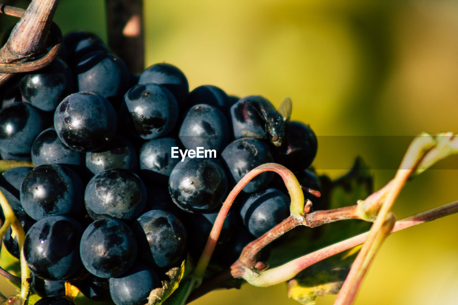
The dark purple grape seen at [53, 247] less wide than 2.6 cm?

Yes

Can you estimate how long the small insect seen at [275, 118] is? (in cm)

About 1.2 cm

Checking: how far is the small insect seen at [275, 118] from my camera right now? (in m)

About 0.107 m

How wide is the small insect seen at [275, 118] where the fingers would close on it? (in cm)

About 0.7 cm

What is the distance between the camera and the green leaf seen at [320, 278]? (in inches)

About 4.5 in

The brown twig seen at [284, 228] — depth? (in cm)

About 8.9 cm

